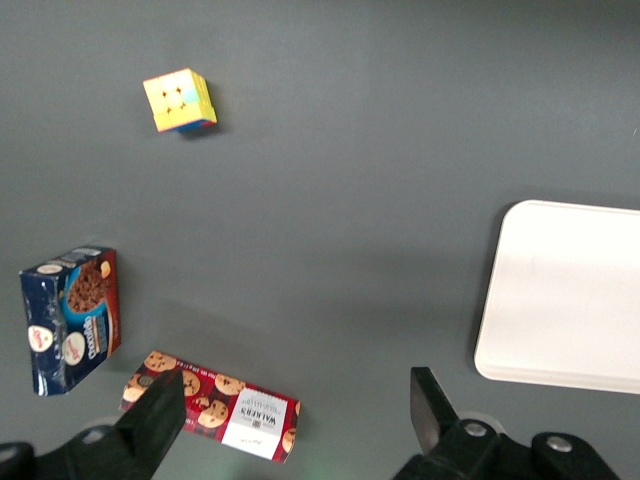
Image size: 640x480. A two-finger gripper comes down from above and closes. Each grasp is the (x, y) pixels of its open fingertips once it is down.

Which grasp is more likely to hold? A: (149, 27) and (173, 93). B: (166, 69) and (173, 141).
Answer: B

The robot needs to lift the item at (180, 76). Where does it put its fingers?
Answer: [[175, 66], [189, 138]]

